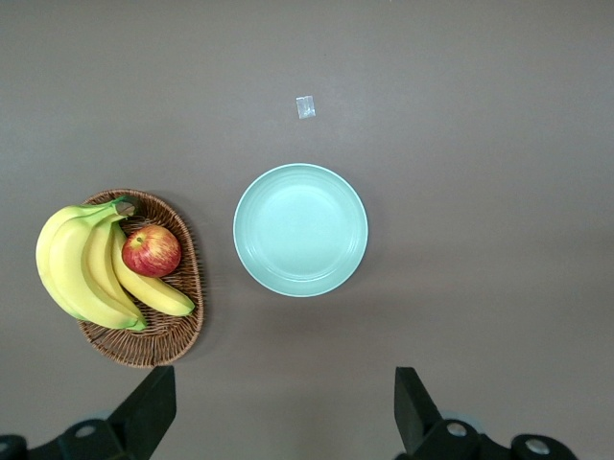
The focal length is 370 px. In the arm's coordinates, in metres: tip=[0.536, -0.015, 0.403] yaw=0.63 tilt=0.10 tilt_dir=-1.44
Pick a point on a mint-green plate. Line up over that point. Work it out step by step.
Mint-green plate: at (301, 229)
Spot straight below the gripper: (316, 227)
Gap right in the picture: about -0.023 m
Gap up in the picture: about -0.003 m
Picture right, in the arm's axes = (cos(yaw), sin(yaw)) = (cos(0.63), sin(0.63)) = (0.808, 0.589)
Picture up, in the arm's axes = (-sin(yaw), cos(yaw)) = (-0.589, 0.808)
Move = gap right * picture right + gap up * picture up = -0.023 * (0.808, 0.589) + (-0.003) * (-0.589, 0.808) = (-0.017, -0.016) m
Target = tip + move = (0.536, -0.015) + (-0.017, -0.016) = (0.519, -0.031) m
Length of the move = sqrt((-0.017)^2 + (-0.016)^2) = 0.023 m
Lined up already (within 0.02 m)? 0.023 >= 0.02, so no
